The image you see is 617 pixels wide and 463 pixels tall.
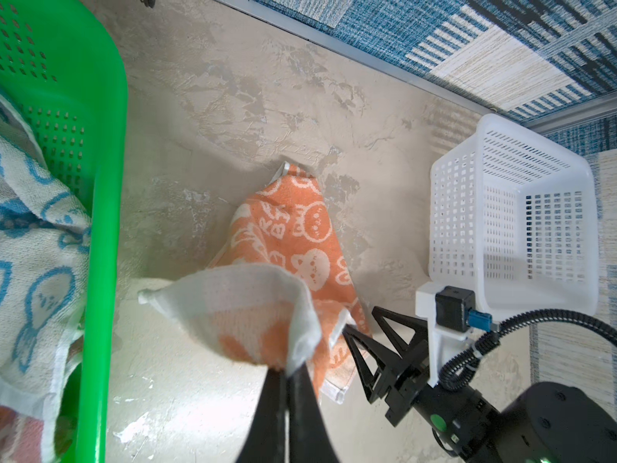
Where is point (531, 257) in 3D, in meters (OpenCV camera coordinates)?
(0.452, 0.048, 0.566)

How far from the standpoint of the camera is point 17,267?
0.179 meters

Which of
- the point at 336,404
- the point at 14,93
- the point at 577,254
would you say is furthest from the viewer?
the point at 577,254

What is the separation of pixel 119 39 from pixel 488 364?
29.15 inches

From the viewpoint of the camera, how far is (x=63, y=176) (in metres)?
0.227

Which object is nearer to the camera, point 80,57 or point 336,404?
point 80,57

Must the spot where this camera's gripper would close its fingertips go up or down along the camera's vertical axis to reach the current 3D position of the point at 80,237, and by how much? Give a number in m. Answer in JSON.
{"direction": "up", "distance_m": 0.043}

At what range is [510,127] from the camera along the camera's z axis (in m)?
0.402

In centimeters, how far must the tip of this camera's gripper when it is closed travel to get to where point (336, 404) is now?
31.9

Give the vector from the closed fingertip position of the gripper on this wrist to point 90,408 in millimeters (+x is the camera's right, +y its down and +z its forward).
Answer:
(-138, 63, 70)

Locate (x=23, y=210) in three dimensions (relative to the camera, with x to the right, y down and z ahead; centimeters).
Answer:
(-23.6, -1.6, 19.6)

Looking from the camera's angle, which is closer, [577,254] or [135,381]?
[135,381]

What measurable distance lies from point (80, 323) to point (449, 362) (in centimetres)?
31.5

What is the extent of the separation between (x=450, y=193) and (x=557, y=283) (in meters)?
0.305

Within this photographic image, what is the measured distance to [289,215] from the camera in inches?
13.14

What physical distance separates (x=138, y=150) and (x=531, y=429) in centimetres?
40.9

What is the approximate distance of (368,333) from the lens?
1.264 feet

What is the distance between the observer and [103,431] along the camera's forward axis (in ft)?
0.556

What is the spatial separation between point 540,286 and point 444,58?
44.7 cm

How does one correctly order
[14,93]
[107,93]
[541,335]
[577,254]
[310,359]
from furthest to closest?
[541,335]
[577,254]
[14,93]
[107,93]
[310,359]

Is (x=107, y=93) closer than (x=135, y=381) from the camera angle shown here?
Yes

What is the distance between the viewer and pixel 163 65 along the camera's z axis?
27.6 cm

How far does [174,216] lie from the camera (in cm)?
27.5

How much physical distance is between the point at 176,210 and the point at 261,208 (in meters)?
0.096

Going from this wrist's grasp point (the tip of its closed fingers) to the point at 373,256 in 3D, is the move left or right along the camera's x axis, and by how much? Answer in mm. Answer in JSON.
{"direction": "right", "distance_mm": 105}

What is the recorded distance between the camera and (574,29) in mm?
413

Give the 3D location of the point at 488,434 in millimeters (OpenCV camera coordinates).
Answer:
(163, 173, 255)
